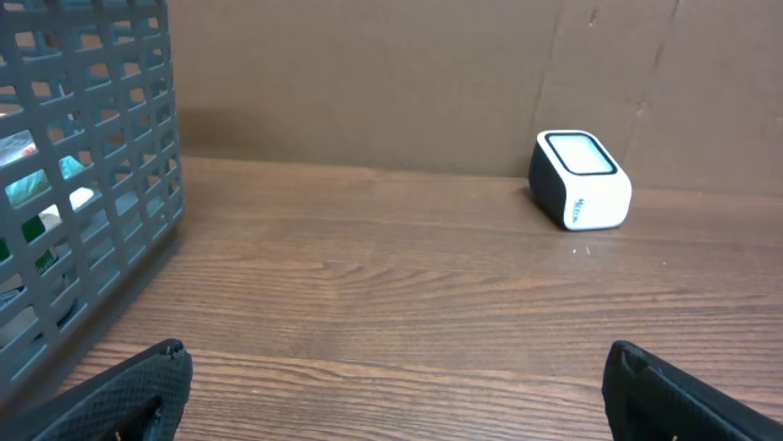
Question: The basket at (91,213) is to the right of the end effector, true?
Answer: No

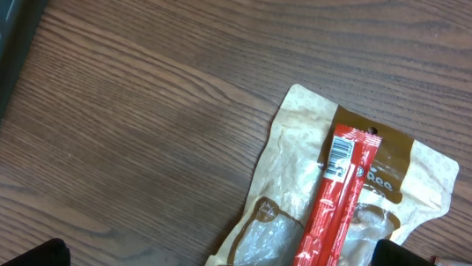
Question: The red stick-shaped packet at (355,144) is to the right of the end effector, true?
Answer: Yes

